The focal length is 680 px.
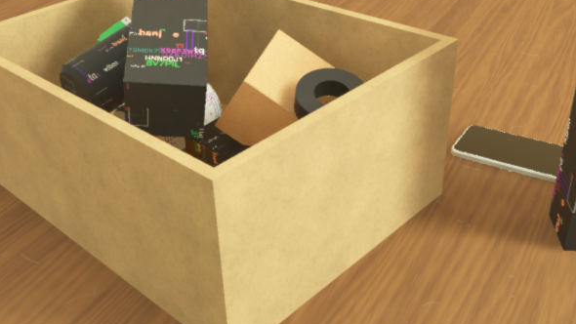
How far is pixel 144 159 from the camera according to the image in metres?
0.493

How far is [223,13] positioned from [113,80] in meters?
0.177

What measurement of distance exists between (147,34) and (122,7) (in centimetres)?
20.1

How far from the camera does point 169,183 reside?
0.483 m

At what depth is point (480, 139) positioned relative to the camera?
791 millimetres

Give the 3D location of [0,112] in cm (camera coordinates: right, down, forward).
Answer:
(-28.3, -4.9, 65.9)

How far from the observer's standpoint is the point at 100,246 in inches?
24.51

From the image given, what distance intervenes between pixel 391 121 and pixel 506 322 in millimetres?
187

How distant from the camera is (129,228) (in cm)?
56.2

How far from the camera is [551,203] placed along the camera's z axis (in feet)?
2.213

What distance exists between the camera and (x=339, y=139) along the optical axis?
1.760 feet

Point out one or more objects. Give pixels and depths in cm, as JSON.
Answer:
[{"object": "phone", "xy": [509, 152], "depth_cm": 76.5}, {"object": "box", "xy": [168, 44], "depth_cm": 62.4}]

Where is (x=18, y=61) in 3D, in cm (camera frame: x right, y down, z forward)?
(-29.4, -10.9, 72.9)

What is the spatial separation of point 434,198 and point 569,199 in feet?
0.435

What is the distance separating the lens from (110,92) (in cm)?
71.1
